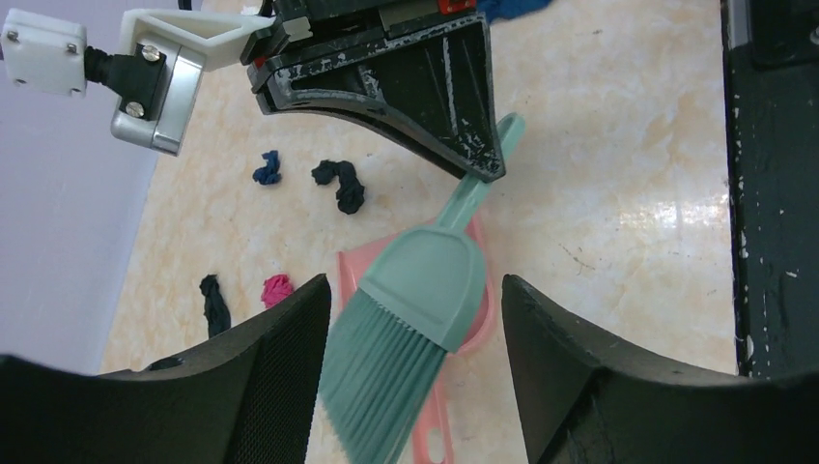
If the camera's view of one object were obstructed by the other after lining them up, which would be getting obstructed, the brush handle at pixel <467, 197> or the pink dustpan at pixel <353, 260>? -> the pink dustpan
To get the brush handle at pixel <467, 197> sharp after focusing on the pink dustpan at pixel <353, 260>, would the focus have to move farther out? -> no
